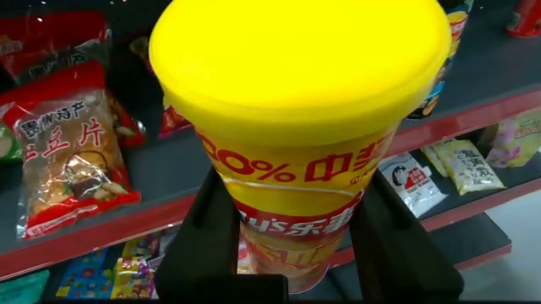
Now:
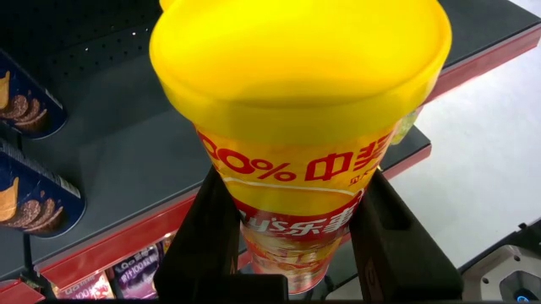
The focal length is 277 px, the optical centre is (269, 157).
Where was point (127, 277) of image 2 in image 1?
hidden
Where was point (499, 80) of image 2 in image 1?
out of view
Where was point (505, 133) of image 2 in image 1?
out of view
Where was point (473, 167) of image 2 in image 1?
out of view
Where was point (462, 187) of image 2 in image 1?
out of view
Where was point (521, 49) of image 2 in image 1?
out of view
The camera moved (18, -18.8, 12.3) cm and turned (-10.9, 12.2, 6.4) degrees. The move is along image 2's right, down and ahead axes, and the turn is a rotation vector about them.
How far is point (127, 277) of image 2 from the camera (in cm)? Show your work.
In image 1: hidden, so can't triangulate
Estimated depth ≈ 67.9 cm
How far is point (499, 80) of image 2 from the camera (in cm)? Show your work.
In image 1: out of view, so can't triangulate
Estimated depth ≈ 160.2 cm
